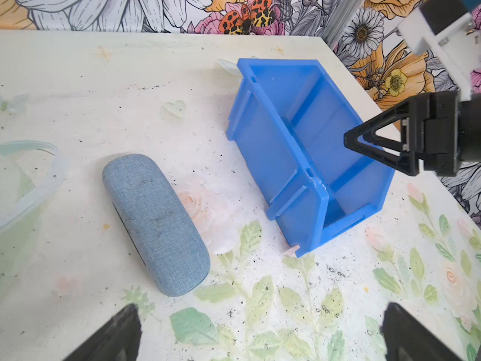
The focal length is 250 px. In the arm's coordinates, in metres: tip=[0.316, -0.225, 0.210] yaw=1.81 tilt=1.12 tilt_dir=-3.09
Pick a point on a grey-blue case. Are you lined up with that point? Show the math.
Grey-blue case: at (167, 240)
Going straight down, the gripper lands at: (189, 352)
Gap right in the picture ≈ -0.041 m
Gap up in the picture ≈ 0.086 m
Picture right, in the arm's axes = (cos(yaw), sin(yaw)) = (cos(1.81), sin(1.81)) = (-0.237, 0.972)
Picture up, in the arm's axes = (-sin(yaw), cos(yaw)) = (-0.972, -0.237)
Move = gap right · picture right + gap up · picture up = -0.041 · (-0.237, 0.972) + 0.086 · (-0.972, -0.237) = (-0.074, -0.060) m
Target = tip + move = (0.316, -0.225) + (-0.074, -0.060) = (0.242, -0.285) m
Distance to move = √((-0.074)² + (-0.060)²) = 0.095 m
Lined up (within 0.02 m)? 0.095 ≥ 0.02, so no
